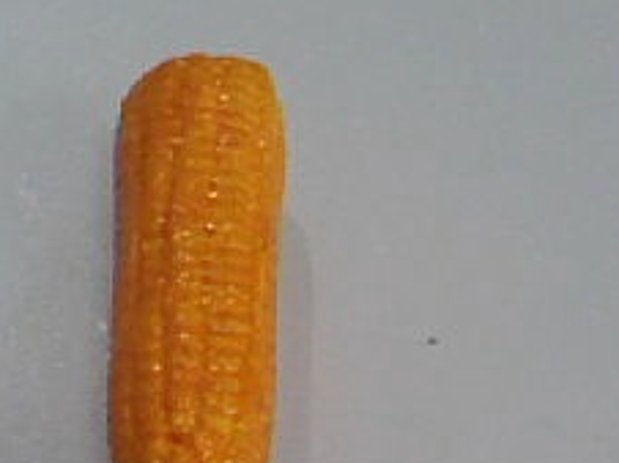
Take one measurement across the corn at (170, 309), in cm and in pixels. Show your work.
Physical span: about 3.8 cm
Edges: (112, 308), (274, 313)
Span in the image = sqrt((274 - 112)^2 + (313 - 308)^2) = 162 px
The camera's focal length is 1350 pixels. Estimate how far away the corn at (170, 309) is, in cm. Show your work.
Distance from the camera = focal length * physical span / span in the image = 1350 * 3.8 / 162 = 31.7 cm
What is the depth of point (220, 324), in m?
0.31
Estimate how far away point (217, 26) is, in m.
0.41
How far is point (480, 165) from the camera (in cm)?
37.9
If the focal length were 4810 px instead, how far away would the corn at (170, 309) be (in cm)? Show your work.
Distance from the camera = focal length * physical span / span in the image = 4810 * 3.8 / 162 = 112.8 cm
